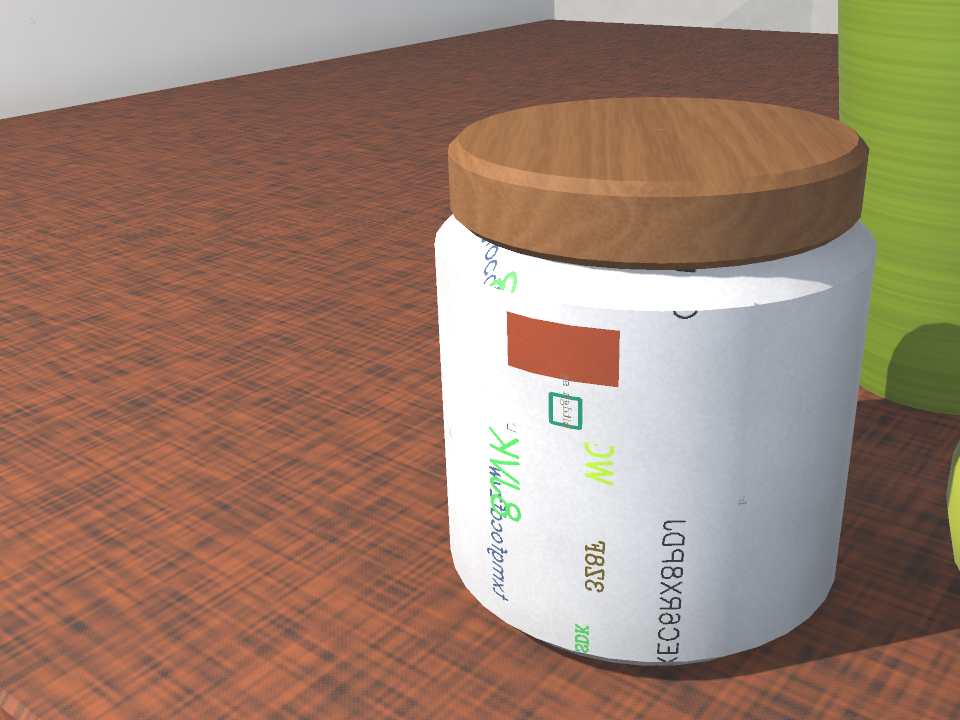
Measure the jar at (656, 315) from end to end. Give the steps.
True size ~ 11.9 cm
Opposite edges: (656, 97), (656, 665)
Size in pixels = 665 - 97 = 568 px
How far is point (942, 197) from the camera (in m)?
0.271
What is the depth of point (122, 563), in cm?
24.4
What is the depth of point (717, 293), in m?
0.170
